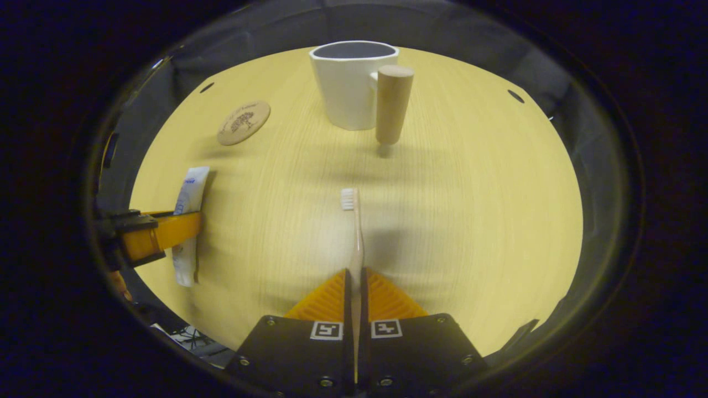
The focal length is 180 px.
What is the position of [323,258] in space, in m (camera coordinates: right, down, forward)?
(-0.027, 0.054, 0.147)

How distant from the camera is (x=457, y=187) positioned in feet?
0.515

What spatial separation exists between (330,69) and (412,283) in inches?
8.45

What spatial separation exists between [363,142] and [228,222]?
0.177 meters

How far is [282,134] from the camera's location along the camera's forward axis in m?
0.181

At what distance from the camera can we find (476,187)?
0.512ft

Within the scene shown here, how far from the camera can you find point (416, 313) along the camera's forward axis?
81 millimetres

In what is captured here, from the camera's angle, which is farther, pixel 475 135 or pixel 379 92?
pixel 475 135

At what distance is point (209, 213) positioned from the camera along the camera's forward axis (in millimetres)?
161

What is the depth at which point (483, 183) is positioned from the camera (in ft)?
0.515

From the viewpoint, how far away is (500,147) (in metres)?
0.169

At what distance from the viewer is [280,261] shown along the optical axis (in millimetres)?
147

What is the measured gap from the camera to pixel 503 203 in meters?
0.150

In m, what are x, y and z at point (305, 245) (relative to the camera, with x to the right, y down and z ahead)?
(-0.044, 0.043, 0.150)

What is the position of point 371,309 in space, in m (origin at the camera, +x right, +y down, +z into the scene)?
(0.010, 0.071, 0.088)

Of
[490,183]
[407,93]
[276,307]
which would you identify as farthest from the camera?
[490,183]

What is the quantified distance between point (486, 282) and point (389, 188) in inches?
6.14

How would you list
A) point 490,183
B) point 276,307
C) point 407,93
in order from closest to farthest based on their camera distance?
point 407,93, point 276,307, point 490,183

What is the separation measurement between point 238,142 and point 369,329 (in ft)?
0.834

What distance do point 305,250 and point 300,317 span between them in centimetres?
7.7

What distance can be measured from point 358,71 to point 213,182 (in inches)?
8.40

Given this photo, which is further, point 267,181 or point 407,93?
point 267,181
